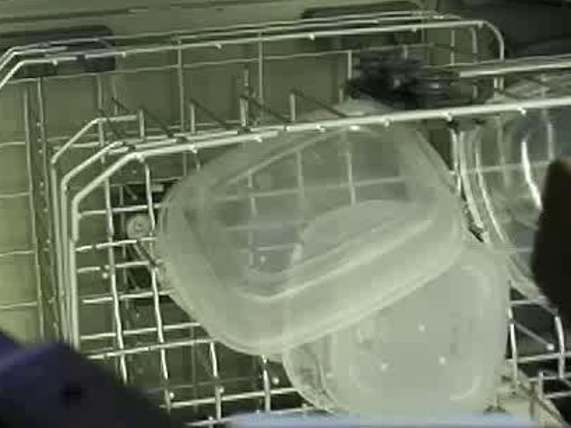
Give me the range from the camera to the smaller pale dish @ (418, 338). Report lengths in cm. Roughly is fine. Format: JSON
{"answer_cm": 79}
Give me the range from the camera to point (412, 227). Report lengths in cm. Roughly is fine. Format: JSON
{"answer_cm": 74}
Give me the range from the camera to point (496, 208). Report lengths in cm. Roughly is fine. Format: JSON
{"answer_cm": 82}
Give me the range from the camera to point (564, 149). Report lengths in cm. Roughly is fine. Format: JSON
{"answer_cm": 84}
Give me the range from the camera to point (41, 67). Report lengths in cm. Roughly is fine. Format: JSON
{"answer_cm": 104}
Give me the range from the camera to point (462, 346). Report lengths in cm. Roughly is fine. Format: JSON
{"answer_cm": 80}
